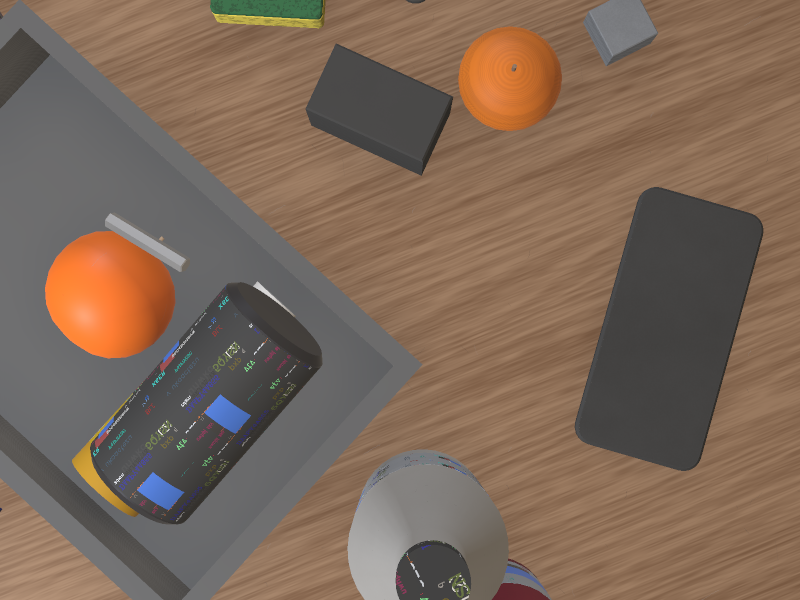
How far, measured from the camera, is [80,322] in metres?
0.847

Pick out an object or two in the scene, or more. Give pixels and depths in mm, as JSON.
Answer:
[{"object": "block", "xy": [619, 28], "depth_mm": 895}, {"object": "bottle", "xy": [426, 532], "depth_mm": 658}]

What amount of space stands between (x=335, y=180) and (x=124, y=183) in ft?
0.412

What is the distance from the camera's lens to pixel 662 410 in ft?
2.974

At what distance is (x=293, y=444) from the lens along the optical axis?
0.911 meters

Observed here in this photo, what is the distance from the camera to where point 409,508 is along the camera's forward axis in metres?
0.694

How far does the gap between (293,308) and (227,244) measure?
0.055m

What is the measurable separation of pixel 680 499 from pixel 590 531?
0.057 meters

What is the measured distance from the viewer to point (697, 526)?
91.1cm

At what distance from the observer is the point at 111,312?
2.767 feet

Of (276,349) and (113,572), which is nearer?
(276,349)

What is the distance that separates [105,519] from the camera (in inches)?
35.08

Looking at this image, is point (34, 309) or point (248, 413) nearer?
point (248, 413)

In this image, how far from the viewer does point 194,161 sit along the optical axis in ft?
2.776

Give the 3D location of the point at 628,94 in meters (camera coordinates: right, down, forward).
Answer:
(0.137, -0.123, 0.924)

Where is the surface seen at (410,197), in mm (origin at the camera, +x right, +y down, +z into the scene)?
(6, -61, 921)

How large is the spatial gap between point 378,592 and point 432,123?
28.2cm

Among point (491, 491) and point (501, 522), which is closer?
point (501, 522)
